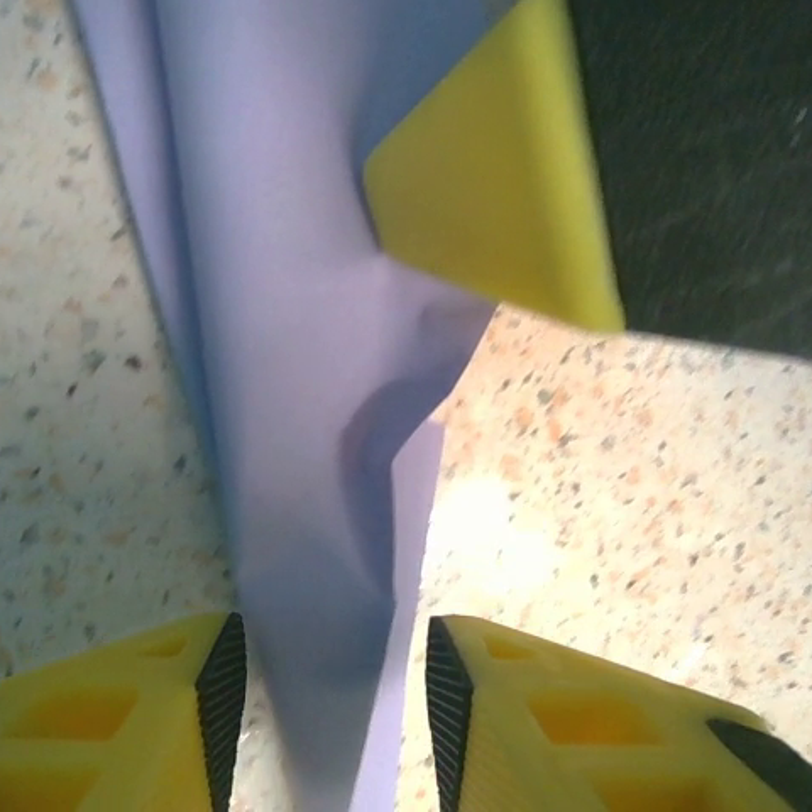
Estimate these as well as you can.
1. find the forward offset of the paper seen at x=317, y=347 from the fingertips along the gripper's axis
0.029m
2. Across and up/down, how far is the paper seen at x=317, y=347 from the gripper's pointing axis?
0.003m to the left, 0.034m up
